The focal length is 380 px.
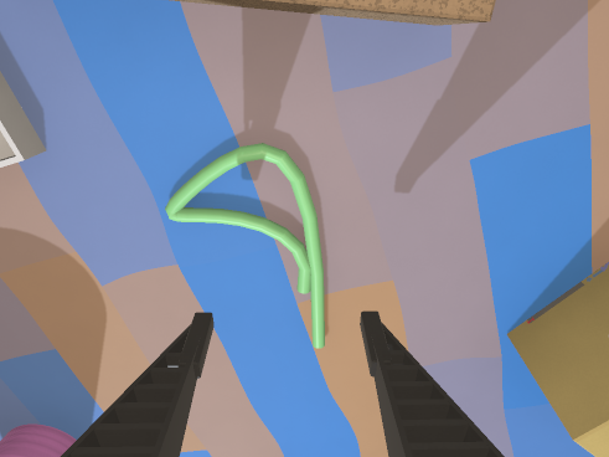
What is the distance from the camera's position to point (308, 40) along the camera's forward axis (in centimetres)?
13.7

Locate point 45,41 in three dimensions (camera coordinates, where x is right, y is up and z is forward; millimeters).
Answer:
(-97, 70, 140)

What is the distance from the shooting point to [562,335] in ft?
0.564

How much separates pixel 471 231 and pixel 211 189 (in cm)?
11.6

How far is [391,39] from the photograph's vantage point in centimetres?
13.6

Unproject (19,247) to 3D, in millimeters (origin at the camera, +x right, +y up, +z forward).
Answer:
(-136, -9, 182)

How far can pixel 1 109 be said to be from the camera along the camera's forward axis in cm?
14.3

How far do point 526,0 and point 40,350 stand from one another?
0.278 meters

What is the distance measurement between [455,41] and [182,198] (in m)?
0.122

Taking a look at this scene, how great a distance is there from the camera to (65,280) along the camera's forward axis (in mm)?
190

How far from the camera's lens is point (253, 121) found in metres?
0.151

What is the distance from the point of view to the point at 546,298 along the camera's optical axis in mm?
186

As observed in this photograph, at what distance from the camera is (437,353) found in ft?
0.669

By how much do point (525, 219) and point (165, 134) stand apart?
157mm

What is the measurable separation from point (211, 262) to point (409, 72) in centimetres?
11.9

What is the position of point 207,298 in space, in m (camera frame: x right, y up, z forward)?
(-0.048, -0.035, 0.193)

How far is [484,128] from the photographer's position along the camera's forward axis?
0.150 m
